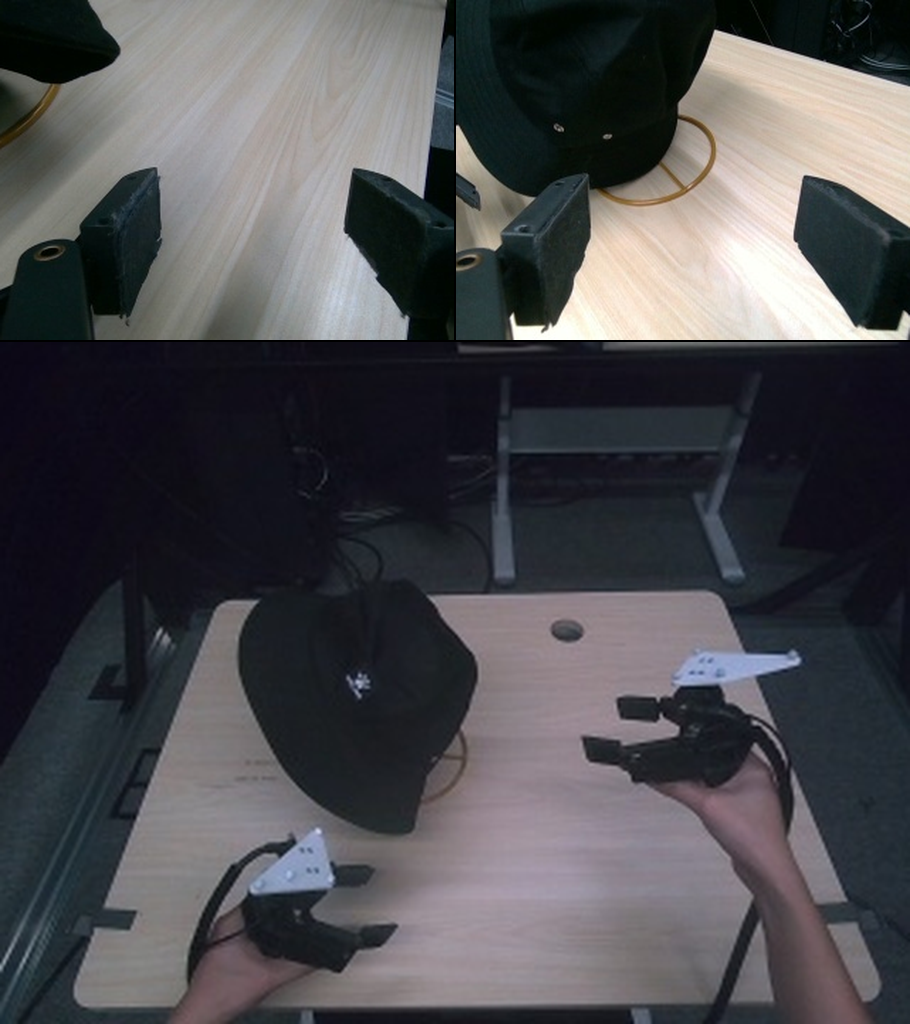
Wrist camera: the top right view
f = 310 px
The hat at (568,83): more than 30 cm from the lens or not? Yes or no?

no

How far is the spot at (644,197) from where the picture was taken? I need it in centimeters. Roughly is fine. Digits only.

34

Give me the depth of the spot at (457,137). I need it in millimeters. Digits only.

473

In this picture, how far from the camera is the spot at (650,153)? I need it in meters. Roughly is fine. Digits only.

0.34

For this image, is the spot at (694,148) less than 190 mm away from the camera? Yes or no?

no

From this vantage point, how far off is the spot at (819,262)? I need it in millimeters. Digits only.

91

